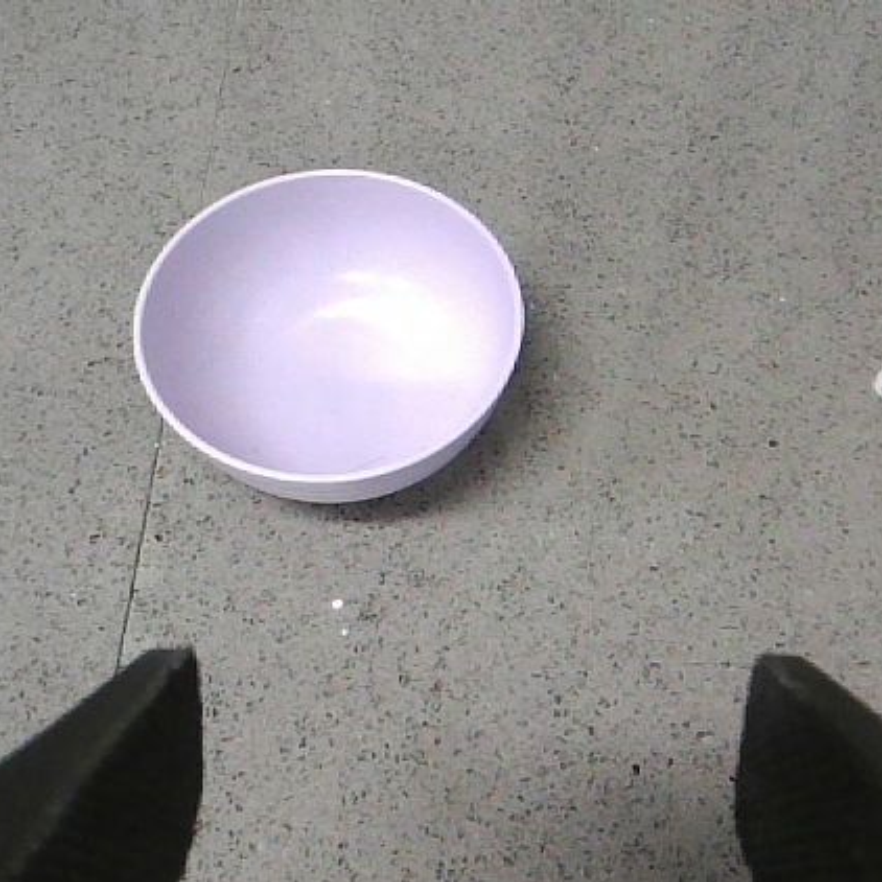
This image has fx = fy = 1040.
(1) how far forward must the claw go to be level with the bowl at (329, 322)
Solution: 11.8 inches.
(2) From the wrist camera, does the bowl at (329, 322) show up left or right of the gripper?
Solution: Left.
